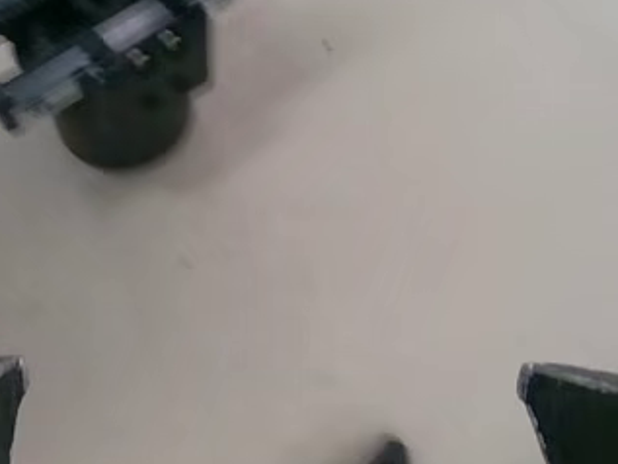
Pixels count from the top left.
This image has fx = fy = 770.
- nearest to cam (the spot at [579, 404]|the spot at [367, 45]): The spot at [579, 404]
- the spot at [289, 47] distance from lens: 265 mm
- nearer of the spot at [232, 176] and the spot at [603, 390]: The spot at [603, 390]
- distance the spot at [579, 404] to the spot at [197, 28]: 158 mm
